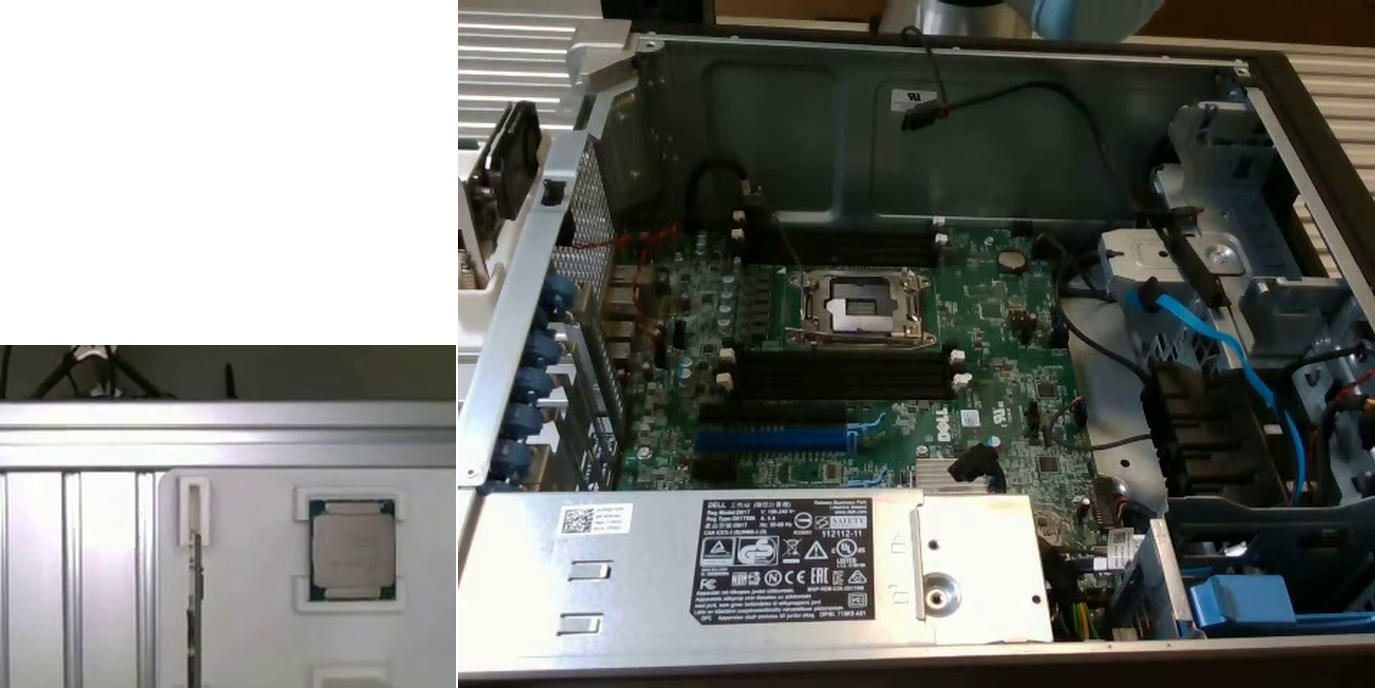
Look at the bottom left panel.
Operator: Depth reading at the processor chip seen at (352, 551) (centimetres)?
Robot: 35.3 centimeters.
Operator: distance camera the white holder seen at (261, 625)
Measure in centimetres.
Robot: 35.9 centimeters.
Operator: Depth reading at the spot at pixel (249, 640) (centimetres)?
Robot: 35.8 centimeters.
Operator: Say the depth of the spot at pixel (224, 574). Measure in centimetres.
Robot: 35.7 centimeters.
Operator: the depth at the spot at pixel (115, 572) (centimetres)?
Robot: 36.0 centimeters.
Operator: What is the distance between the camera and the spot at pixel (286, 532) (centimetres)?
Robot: 36.2 centimeters.
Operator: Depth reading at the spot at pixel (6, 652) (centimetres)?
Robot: 35.1 centimeters.
